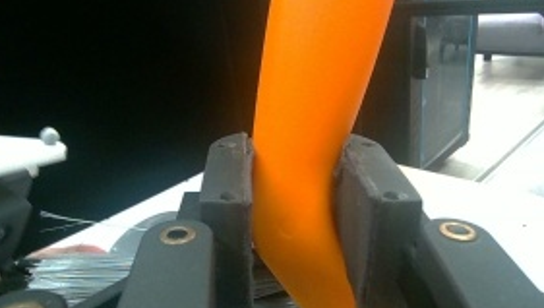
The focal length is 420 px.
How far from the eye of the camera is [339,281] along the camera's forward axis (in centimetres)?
9.8

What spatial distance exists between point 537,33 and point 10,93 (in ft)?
10.670

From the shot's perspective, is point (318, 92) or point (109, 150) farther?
point (109, 150)

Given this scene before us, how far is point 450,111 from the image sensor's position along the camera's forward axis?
191.6 centimetres

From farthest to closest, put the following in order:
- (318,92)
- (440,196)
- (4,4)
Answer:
1. (4,4)
2. (440,196)
3. (318,92)

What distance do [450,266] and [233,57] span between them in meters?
1.443

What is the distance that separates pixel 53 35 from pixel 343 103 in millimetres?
1101

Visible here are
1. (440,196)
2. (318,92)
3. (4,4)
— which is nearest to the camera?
(318,92)

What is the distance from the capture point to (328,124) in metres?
0.090

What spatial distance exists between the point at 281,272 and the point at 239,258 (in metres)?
0.026

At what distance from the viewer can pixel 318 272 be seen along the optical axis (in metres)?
0.097

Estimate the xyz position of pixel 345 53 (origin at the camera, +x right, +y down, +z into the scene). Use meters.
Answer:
(0.015, -0.020, 0.085)

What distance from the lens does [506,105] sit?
2695 millimetres

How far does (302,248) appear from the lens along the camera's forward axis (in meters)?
0.097

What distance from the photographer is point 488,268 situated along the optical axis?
6.3cm

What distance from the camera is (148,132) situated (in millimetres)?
1251

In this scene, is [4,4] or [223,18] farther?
[223,18]

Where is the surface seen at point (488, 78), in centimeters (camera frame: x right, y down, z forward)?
(167.4, -58.0, 331.2)

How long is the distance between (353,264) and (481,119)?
107.73 inches

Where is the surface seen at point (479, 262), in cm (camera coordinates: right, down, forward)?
(3.2, 1.7, 6.4)

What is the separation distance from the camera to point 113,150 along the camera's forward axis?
1170 mm

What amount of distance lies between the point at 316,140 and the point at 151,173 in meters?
1.249
